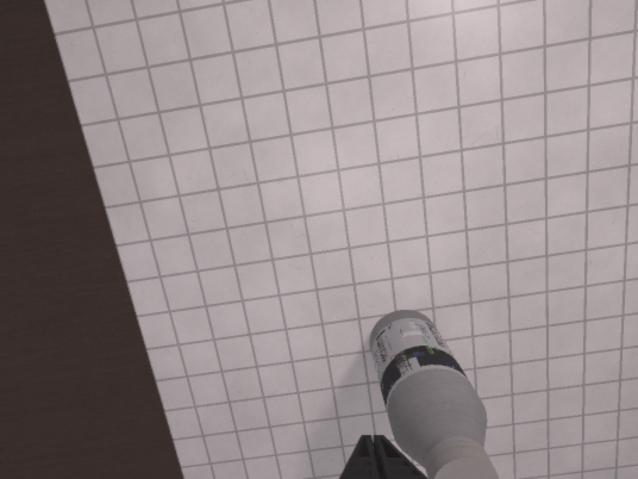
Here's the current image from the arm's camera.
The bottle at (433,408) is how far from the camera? 21.7 cm
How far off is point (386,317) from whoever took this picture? 31.6 cm
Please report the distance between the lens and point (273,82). 27.9 cm
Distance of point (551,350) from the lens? 33.0 cm
